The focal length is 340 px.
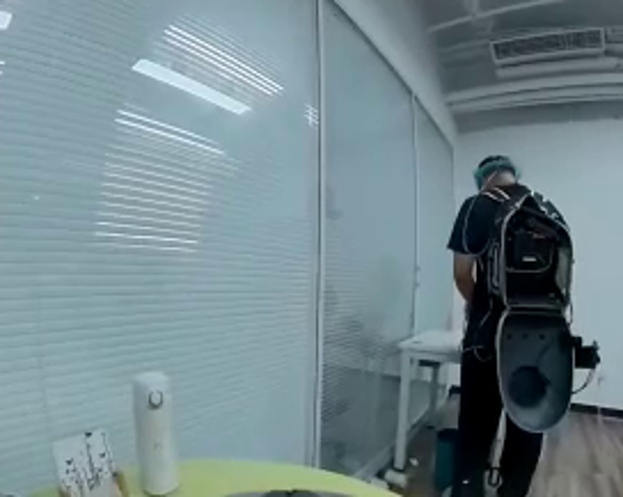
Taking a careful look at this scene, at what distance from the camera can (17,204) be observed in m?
0.52

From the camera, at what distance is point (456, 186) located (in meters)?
3.15

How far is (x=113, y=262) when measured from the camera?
2.204ft

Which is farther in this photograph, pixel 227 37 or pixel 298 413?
pixel 298 413

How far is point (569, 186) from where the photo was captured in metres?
2.66

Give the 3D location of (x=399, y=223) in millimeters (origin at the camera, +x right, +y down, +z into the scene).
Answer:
(490, -147, 1920)

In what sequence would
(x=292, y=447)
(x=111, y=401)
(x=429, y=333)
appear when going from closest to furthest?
(x=111, y=401), (x=292, y=447), (x=429, y=333)

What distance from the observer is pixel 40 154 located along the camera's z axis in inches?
22.07

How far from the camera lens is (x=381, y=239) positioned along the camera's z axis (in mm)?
1725

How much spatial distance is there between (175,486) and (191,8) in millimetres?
1156

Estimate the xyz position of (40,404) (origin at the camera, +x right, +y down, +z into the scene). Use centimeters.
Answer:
(-52.8, 28.0, 50.4)

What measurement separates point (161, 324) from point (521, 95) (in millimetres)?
3189

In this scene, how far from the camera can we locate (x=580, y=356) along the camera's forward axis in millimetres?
1061

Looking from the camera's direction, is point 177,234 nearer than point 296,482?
No

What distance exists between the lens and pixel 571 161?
2675 millimetres

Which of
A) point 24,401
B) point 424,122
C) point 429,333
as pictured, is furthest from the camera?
point 424,122

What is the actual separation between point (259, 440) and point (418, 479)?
3.822 ft

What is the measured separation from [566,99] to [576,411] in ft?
8.63

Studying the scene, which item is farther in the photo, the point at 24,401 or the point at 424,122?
the point at 424,122

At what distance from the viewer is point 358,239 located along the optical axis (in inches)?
59.90

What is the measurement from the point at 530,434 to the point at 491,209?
0.96m

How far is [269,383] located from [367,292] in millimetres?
719

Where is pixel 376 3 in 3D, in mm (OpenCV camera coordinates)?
(383, -1437, 1859)
